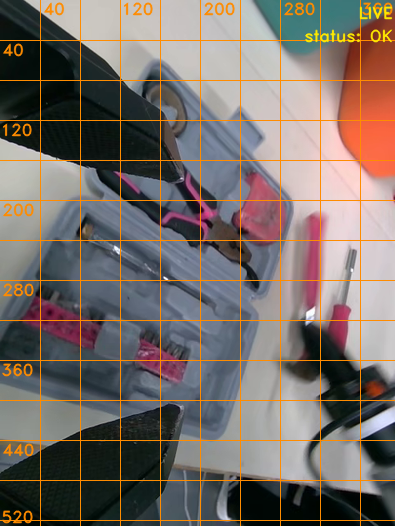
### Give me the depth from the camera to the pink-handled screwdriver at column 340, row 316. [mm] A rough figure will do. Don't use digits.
four hundred twenty-three millimetres

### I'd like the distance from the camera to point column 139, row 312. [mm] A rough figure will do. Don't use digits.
two hundred forty-seven millimetres

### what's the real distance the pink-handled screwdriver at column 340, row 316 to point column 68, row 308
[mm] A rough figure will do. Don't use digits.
three hundred forty-eight millimetres

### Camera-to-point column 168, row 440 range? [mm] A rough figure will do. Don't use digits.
eighty-six millimetres

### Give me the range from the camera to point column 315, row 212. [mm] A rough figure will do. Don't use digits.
four hundred seventeen millimetres

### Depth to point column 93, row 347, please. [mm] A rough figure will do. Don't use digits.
two hundred thirteen millimetres

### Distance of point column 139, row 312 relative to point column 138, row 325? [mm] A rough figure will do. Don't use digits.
ten millimetres

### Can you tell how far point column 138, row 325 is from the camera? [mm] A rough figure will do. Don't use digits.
two hundred forty-four millimetres

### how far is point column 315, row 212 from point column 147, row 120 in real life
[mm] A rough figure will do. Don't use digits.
three hundred eighty-six millimetres

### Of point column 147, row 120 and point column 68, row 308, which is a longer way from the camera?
point column 68, row 308

